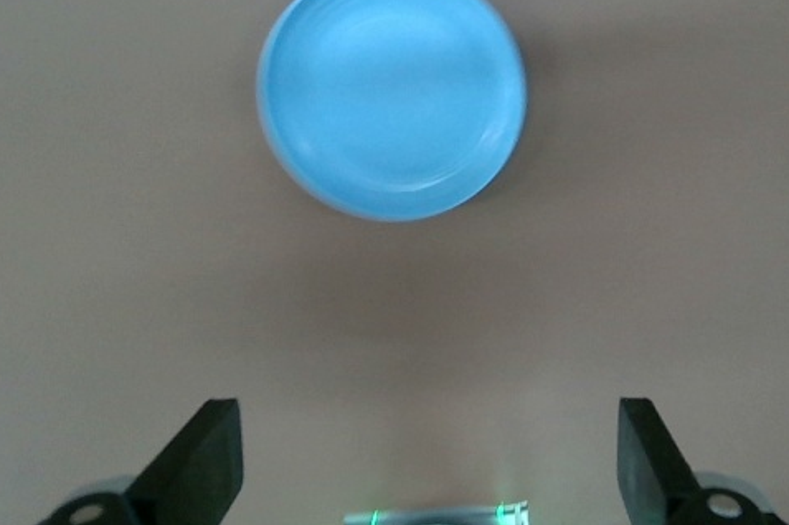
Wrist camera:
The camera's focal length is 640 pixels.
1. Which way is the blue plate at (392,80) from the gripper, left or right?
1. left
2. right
1
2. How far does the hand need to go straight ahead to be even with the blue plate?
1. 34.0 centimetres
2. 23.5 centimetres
1
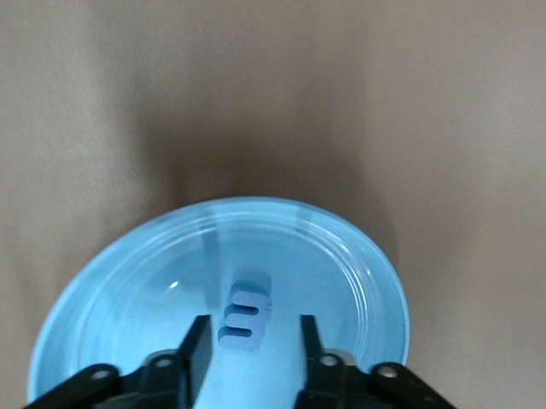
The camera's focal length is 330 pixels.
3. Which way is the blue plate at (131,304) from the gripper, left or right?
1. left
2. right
1
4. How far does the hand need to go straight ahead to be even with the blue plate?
0.5 centimetres
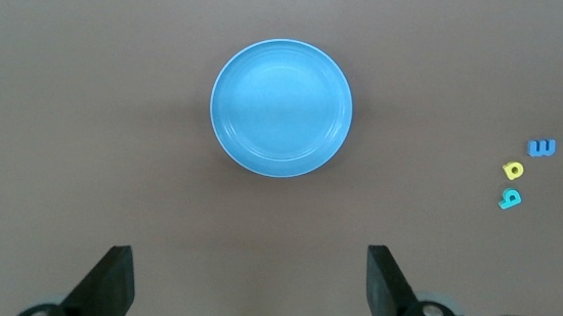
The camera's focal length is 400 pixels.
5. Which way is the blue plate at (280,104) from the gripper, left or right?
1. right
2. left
1
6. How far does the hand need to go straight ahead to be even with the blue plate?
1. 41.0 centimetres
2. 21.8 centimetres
1
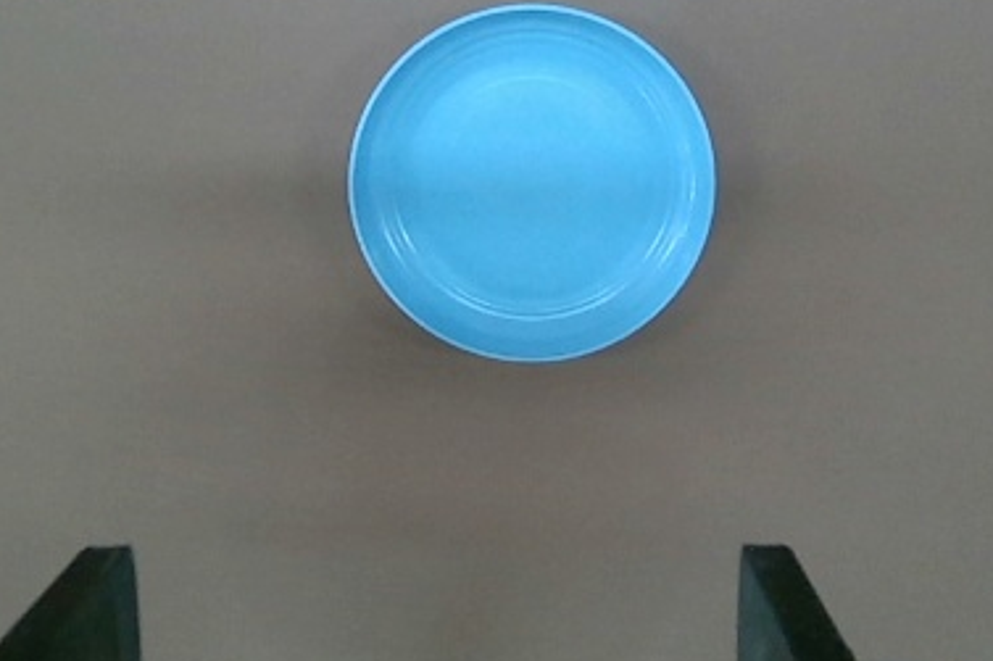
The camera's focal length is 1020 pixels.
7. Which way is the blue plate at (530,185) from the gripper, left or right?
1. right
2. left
1
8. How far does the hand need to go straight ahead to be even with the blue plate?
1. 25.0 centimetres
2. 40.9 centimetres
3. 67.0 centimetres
2
